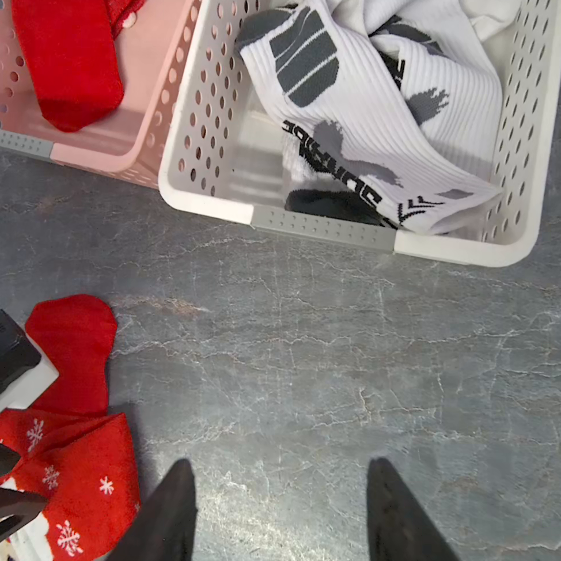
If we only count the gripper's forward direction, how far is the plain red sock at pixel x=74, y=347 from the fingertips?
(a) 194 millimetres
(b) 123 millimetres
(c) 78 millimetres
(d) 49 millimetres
a
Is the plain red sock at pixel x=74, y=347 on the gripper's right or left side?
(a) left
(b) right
a
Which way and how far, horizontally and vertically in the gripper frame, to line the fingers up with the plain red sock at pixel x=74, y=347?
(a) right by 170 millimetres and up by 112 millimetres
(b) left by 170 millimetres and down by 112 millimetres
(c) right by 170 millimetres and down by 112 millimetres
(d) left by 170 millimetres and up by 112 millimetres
b
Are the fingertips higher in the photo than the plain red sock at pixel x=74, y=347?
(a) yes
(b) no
b
